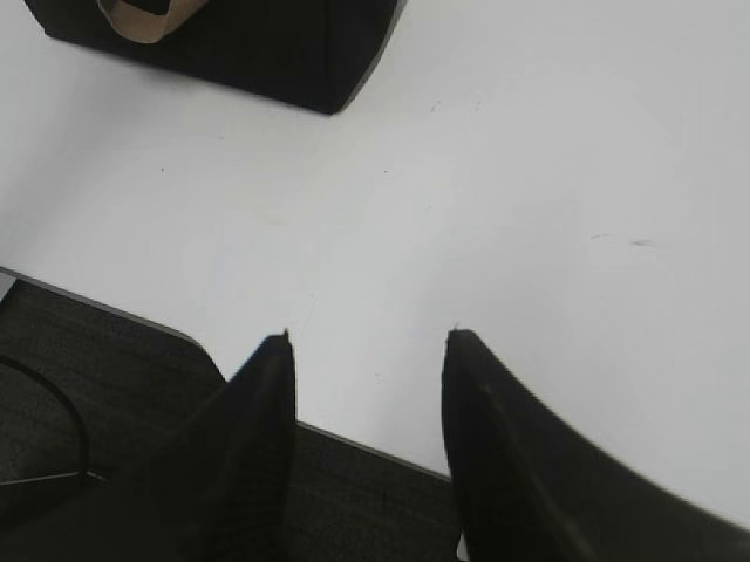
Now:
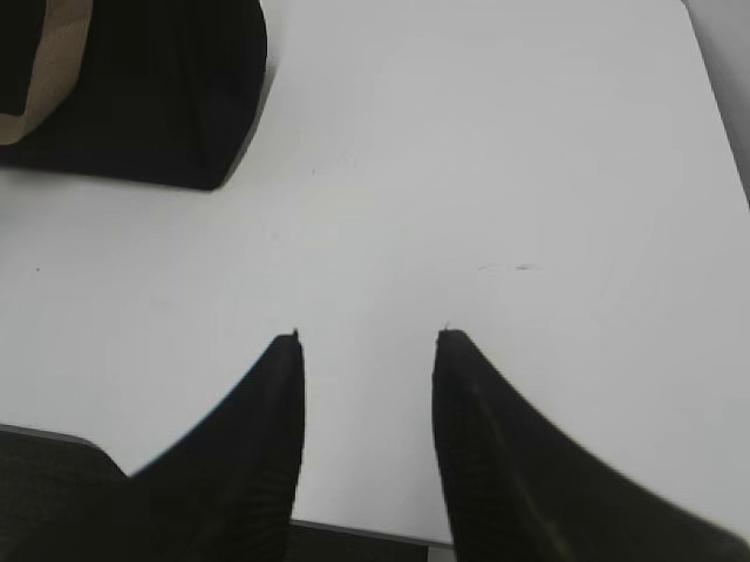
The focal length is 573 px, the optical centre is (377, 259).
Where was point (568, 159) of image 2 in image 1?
[715, 133]
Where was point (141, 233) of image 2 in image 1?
[259, 148]
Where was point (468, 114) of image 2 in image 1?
[609, 67]
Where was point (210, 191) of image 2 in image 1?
[329, 116]
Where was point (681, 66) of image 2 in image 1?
out of view
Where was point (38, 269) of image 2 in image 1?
[163, 169]
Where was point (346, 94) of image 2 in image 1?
[480, 29]
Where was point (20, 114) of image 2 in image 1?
[163, 14]
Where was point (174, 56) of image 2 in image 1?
out of view
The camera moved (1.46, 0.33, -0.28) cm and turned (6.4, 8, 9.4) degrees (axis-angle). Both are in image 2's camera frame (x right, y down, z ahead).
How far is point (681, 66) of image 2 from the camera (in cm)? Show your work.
Match in image 1: out of view, so can't triangulate
Depth ≈ 49.3 cm
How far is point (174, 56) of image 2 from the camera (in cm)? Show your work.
Match in image 1: out of view, so can't triangulate
Depth ≈ 33.2 cm
